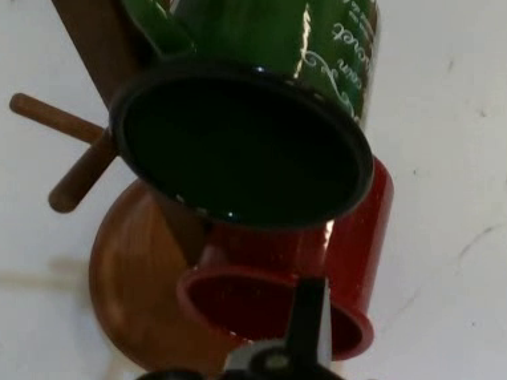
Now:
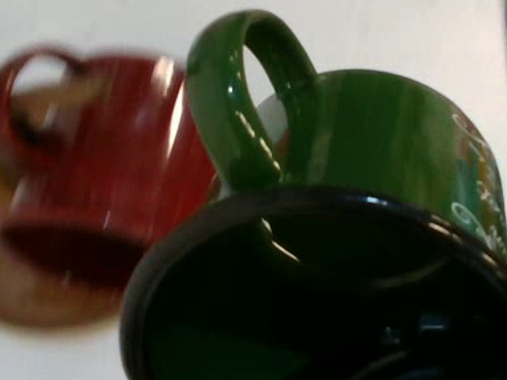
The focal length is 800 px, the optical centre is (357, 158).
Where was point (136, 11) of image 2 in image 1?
hidden
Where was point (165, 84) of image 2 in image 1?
hidden
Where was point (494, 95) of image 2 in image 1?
out of view
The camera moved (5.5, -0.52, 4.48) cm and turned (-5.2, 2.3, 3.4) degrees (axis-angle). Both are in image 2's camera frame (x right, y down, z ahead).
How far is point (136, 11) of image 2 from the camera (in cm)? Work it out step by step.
In image 1: hidden, so can't triangulate
Depth ≈ 50.7 cm
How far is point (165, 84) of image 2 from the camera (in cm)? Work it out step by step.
In image 1: hidden, so can't triangulate
Depth ≈ 34.7 cm
